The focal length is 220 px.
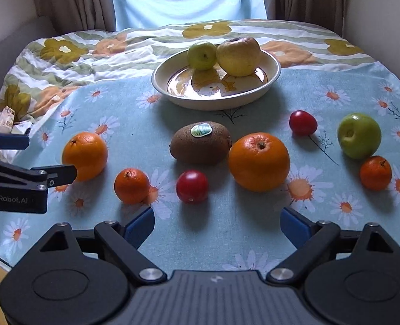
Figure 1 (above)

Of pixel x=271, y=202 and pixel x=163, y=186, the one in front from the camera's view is pixel x=271, y=202.
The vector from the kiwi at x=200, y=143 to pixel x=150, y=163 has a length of 73 millimetres.
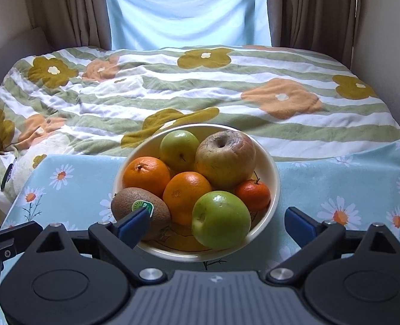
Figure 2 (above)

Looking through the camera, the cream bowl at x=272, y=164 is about 262 millimetres away.
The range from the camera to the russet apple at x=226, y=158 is 237 millimetres.
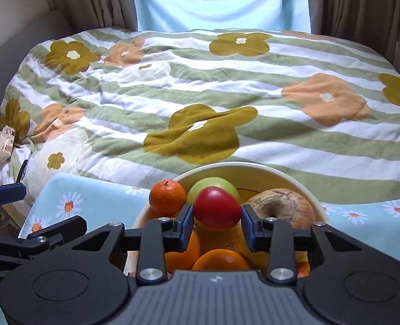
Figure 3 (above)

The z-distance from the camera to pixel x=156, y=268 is 63 millimetres.
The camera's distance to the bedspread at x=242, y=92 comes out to 670 millimetres.
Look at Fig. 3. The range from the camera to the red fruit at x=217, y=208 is 137 millimetres.
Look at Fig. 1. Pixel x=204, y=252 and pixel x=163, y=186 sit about 86 millimetres from each other.
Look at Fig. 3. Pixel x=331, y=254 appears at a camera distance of 62 millimetres.
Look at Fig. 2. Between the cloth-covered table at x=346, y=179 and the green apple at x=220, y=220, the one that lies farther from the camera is the cloth-covered table.
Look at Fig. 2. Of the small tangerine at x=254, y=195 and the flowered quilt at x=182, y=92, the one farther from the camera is the flowered quilt.
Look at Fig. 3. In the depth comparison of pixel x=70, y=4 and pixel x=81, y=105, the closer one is pixel x=81, y=105.
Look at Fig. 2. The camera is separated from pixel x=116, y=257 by 67 millimetres.
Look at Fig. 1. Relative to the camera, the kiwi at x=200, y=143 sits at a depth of 223 millimetres.
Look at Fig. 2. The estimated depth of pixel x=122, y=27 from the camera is 1343 millimetres.
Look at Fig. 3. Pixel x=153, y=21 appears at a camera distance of 1301 millimetres.
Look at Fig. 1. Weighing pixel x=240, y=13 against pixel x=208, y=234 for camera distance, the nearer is pixel x=208, y=234.
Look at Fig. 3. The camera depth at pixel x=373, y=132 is 482 millimetres.
